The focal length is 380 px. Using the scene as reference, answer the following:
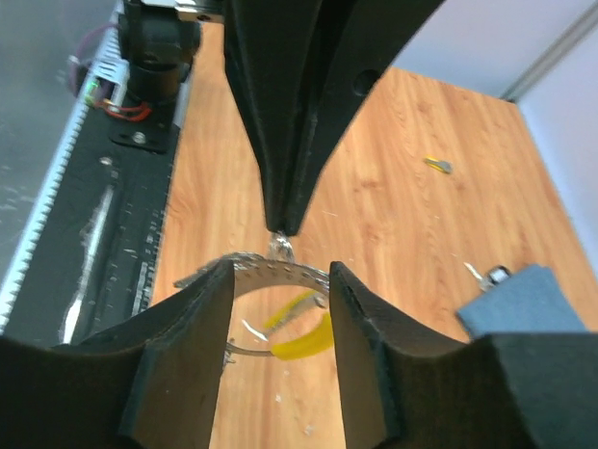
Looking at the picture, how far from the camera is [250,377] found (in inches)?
15.01

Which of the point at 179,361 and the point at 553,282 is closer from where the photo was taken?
the point at 179,361

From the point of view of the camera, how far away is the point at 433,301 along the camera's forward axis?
0.505m

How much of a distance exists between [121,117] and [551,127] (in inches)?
32.97

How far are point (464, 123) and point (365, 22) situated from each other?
747mm

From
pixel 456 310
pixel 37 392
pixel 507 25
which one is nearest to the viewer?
pixel 37 392

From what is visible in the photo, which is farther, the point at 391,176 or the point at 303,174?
the point at 391,176

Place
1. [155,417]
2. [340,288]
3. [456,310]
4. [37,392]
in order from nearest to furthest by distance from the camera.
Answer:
[37,392]
[155,417]
[340,288]
[456,310]

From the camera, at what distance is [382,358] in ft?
0.211

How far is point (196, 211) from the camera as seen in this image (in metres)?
0.454

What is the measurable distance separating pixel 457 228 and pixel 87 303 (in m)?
0.517

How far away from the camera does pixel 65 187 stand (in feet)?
1.349

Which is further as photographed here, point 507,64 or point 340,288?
point 507,64

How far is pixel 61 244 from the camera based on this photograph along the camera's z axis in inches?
14.99

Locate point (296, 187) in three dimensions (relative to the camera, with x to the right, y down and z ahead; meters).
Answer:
(-0.001, -0.014, 0.142)

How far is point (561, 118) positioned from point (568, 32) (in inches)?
6.86

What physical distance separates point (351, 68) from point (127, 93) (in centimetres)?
48.0

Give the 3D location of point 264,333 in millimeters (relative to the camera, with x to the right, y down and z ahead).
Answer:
(-37, 115, 395)

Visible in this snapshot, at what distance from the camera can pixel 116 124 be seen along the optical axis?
47.1 centimetres

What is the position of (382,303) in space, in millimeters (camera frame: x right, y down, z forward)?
(22, 21, 100)

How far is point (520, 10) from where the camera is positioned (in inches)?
28.70

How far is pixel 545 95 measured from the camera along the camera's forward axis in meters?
0.823

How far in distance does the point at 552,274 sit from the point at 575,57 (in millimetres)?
496
